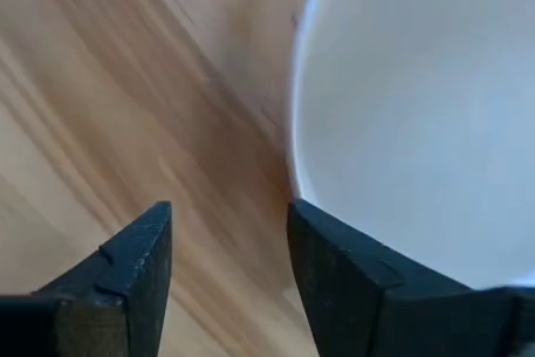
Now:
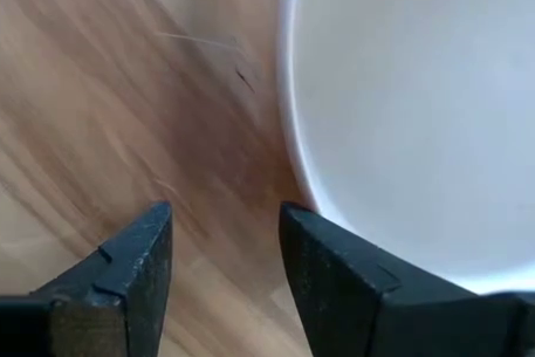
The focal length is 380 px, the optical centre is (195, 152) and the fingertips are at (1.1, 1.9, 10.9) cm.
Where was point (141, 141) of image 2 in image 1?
[181, 160]
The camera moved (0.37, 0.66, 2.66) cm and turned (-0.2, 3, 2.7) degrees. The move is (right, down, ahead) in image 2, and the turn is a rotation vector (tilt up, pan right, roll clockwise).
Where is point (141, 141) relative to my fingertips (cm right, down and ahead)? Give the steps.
Same point in image 1: (181, 160)
Lens distortion: small
With the camera's turn undone = (181, 160) rotated by (0.2, -3, -2.7) degrees = (161, 160)
Disparity in x = 161 - 141 = 20 px
Pixels from centre = 161 - 195 = -34 px
Depth = (focal length × move right - pixels from centre × move ahead) / disparity = (380 × 0.37 - (-34) × 2.66) / 20 = (140.6 - (-90.44)) / 20 = 231.04 / 20 = 11.6 cm
Right of the camera = (x - centre x) × depth / focal length = (141 - 195) × 11.6 / 380 = -1.6 cm
Down from the camera = (y - centre y) × depth / focal length = (141 - 152) × 11.6 / 380 = -0.3 cm
Offset = (right, down, depth) - fingertips = (-1.6, -0.3, 11.6) - (1.1, 1.9, 10.9) = (-2.7, -2.2, 0.7) cm
Would the fingertips close on that exact spot? no
